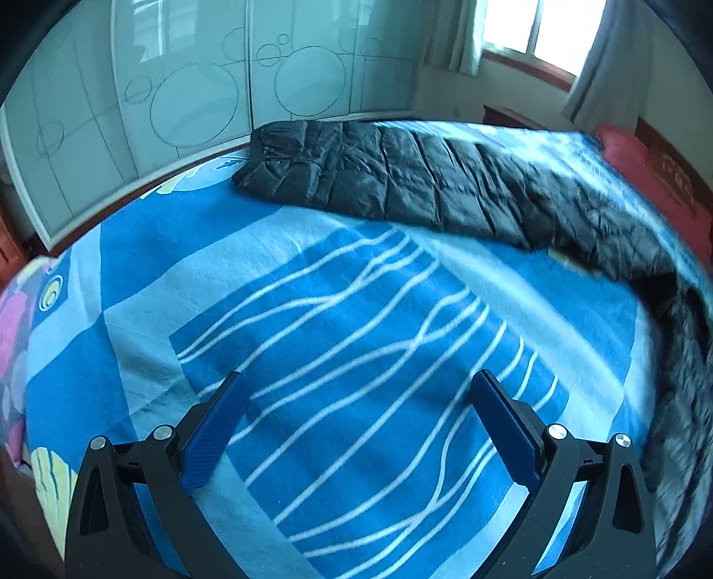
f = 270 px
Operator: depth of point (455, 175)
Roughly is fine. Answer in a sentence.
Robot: The picture puts point (455, 175) at a depth of 21cm.
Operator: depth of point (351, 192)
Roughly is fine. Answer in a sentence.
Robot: The picture puts point (351, 192) at a depth of 18cm.
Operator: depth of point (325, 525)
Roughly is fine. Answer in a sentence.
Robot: The picture puts point (325, 525) at a depth of 7cm.
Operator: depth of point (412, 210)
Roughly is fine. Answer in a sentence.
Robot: The picture puts point (412, 210) at a depth of 17cm.
